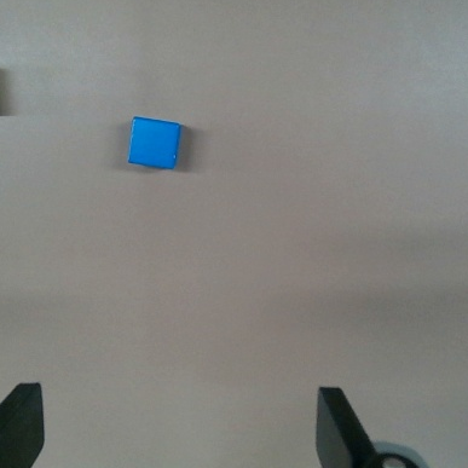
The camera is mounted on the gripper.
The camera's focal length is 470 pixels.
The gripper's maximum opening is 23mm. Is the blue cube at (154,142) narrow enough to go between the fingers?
No.
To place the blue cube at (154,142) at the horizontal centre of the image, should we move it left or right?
Right.
